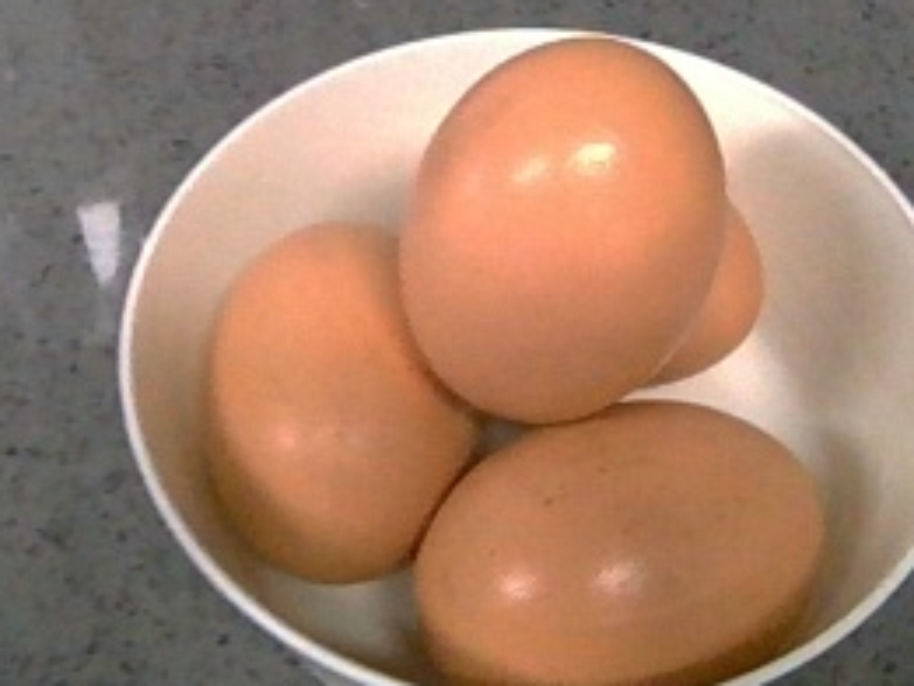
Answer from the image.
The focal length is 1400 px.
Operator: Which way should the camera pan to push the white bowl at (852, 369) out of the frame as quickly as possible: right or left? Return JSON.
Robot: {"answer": "left"}
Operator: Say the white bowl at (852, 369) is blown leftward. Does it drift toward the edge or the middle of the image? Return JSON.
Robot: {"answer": "the middle"}
